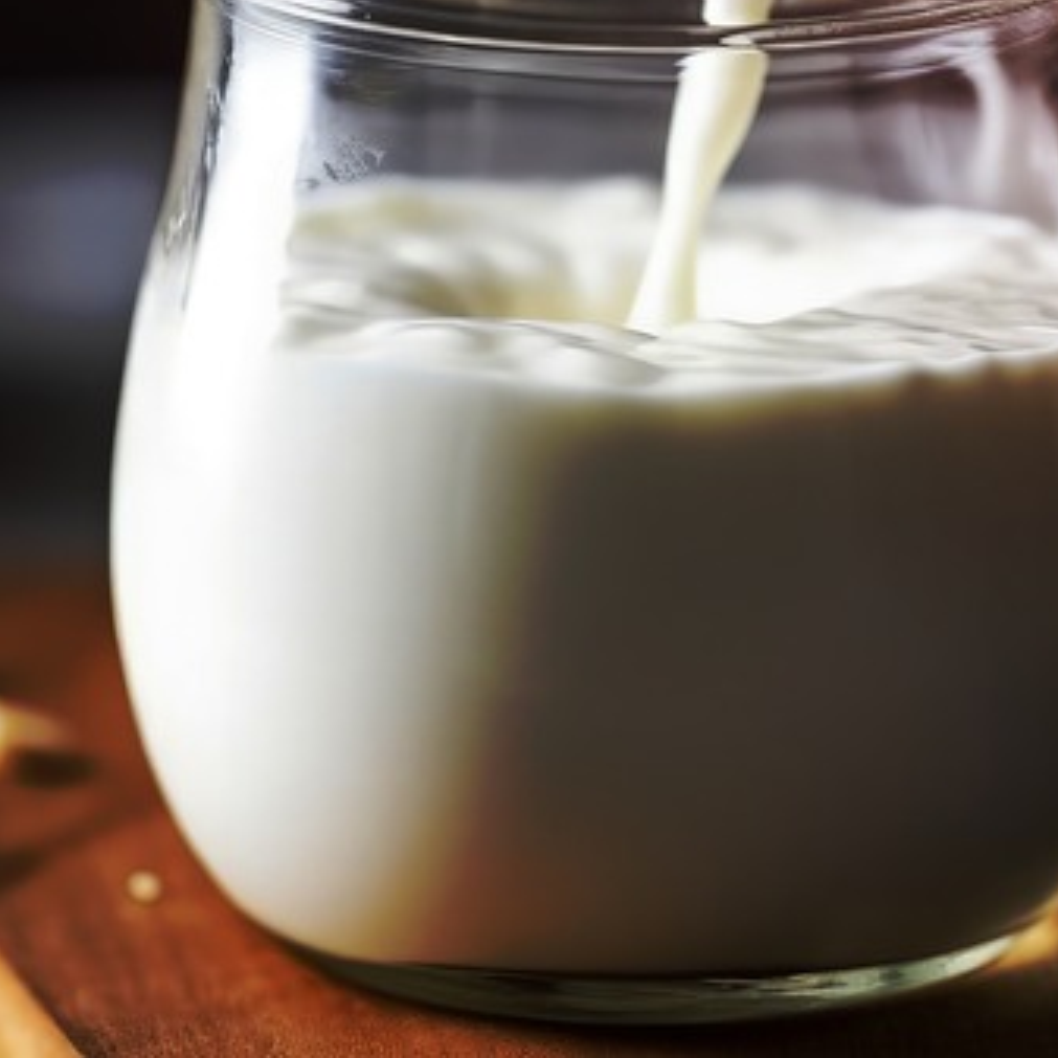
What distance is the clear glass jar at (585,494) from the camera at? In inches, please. 15.9 in.
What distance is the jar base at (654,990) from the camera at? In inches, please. 16.6 in.
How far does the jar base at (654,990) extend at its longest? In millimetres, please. 57 mm.
